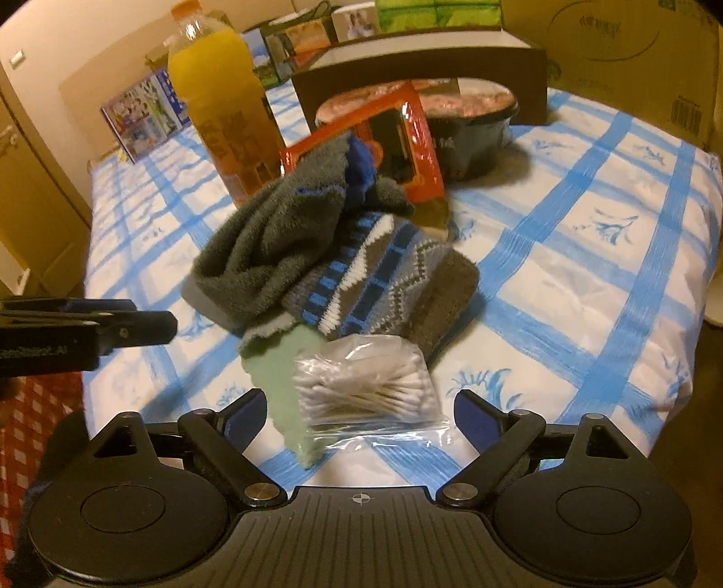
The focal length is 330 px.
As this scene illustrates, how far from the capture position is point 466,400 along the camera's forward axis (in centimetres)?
11.7

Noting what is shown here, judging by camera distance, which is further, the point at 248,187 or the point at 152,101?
the point at 152,101

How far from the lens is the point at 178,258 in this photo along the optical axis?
1.206 feet

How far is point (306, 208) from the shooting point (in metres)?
0.198

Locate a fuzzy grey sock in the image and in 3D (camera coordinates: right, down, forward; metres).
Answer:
(275, 239), at (-0.055, -0.048, 0.213)

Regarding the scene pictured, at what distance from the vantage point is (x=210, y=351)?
0.267 metres

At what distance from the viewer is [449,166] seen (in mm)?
310

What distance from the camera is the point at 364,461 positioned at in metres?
0.186

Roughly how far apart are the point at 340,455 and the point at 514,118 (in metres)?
0.451

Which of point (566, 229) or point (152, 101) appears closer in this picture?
point (566, 229)

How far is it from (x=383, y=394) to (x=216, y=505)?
0.135 metres

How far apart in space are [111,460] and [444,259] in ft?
0.654

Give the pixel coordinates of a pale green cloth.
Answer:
[289,388]

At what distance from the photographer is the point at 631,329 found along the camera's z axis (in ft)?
0.601

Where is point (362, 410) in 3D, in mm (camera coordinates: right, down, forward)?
(1, 55, 185)

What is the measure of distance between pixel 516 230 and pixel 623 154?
244 millimetres

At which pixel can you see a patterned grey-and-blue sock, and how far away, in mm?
[384,281], 211 mm

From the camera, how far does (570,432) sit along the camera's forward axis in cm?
7.6

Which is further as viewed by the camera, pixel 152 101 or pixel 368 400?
pixel 152 101

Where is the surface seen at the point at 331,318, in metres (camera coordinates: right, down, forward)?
(-0.018, 0.004, 0.213)
